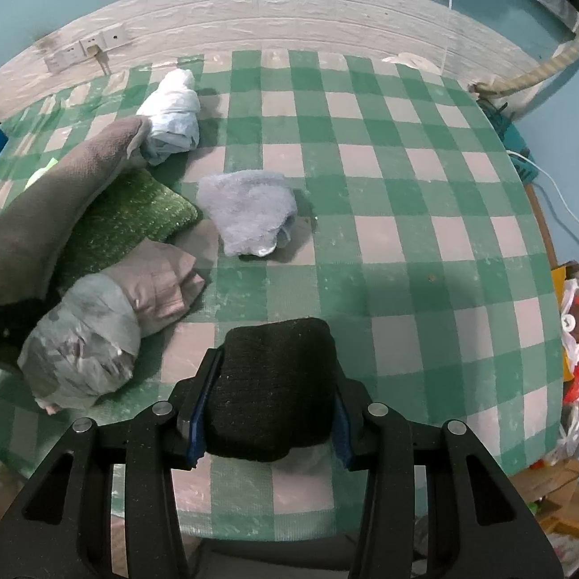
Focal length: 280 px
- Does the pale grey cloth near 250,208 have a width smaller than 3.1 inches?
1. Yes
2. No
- 1. Yes
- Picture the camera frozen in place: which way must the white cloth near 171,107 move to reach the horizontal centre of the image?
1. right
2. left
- 1. right
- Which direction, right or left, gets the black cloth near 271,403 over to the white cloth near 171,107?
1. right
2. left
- 2. left
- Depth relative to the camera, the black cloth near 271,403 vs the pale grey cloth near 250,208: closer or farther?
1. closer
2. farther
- 1. closer
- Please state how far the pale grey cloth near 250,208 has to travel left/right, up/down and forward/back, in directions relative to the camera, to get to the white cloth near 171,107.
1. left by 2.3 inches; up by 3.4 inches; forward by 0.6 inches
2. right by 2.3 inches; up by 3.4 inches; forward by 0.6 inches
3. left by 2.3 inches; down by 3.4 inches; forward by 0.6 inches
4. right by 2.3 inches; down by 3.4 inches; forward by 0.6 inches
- 1. left by 2.3 inches; up by 3.4 inches; forward by 0.6 inches
